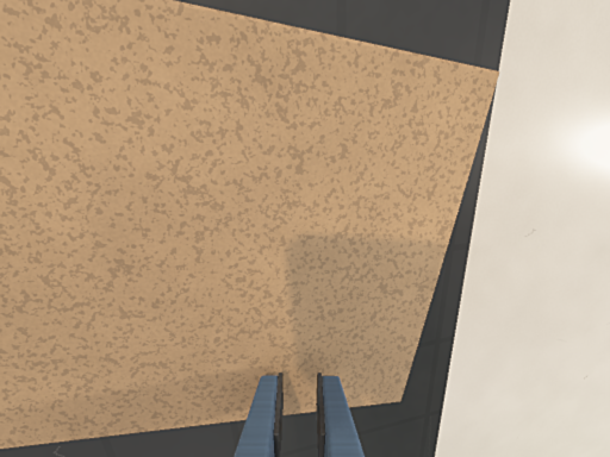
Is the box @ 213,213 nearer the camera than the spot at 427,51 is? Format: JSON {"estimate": true}
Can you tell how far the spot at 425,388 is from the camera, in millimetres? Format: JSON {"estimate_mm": 157}
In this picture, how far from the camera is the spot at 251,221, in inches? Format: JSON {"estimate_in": 3.0}
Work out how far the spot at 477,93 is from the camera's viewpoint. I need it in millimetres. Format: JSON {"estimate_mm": 79}
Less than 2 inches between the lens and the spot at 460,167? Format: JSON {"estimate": false}
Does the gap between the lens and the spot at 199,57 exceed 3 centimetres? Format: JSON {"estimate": true}
